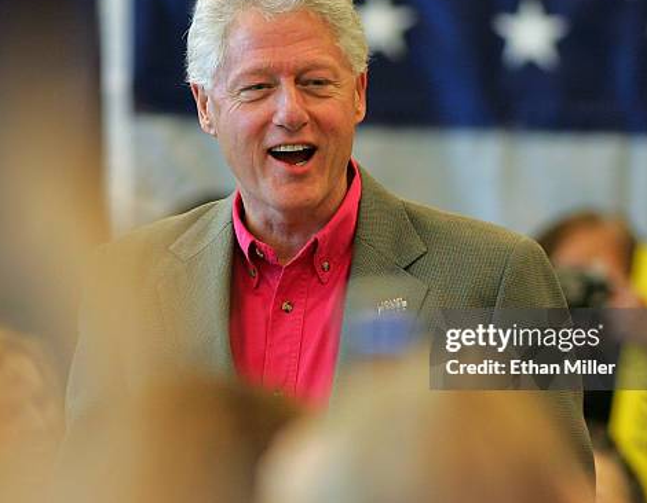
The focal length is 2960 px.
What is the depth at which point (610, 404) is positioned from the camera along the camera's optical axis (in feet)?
18.6

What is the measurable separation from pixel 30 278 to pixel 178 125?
563 centimetres

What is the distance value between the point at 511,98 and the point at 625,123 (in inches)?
12.5

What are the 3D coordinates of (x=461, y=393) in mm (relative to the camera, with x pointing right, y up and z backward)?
(72, -74, -1534)

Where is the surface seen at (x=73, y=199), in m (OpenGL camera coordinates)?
(-0.18, 0.04, -2.18)

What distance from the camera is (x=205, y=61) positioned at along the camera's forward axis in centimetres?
394

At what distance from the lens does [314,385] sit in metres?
3.53

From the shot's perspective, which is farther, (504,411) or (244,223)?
(244,223)

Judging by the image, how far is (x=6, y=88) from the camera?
8.74 m

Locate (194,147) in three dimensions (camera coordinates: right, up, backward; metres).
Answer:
(-0.35, 0.28, -7.99)

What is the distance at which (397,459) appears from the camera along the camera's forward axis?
1431 mm

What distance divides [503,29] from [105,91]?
3.60ft

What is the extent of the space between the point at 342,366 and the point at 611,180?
16.7 ft

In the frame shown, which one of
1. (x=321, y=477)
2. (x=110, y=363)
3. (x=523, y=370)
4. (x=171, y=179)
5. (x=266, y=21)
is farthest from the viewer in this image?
(x=171, y=179)

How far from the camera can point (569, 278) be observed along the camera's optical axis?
6.43 m

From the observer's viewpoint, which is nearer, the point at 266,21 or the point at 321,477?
the point at 321,477

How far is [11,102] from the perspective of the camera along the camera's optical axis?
804 cm

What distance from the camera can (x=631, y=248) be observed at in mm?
7633

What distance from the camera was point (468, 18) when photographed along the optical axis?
8033 millimetres

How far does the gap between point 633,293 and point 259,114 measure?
337cm

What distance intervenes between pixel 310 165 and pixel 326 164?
0.07 ft

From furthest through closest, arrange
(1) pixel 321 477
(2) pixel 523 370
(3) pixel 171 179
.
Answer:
(3) pixel 171 179, (2) pixel 523 370, (1) pixel 321 477

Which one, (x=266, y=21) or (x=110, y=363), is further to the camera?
(x=266, y=21)
